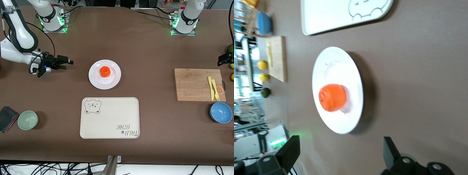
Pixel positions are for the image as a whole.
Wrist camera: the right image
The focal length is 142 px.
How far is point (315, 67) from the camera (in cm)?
42.8
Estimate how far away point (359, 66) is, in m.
0.33
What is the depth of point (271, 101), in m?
1.11
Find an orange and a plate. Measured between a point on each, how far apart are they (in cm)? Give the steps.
Orange: at (332, 97), depth ≈ 34.9 cm
Plate: at (343, 65), depth ≈ 36.5 cm
Difference across the image ≈ 8.5 cm
Depth difference = 36.5 - 34.9 = 1.6 cm
Distance = √(difference across the image² + depth difference²) = √(8.5² + 1.6²) = 8.6 cm
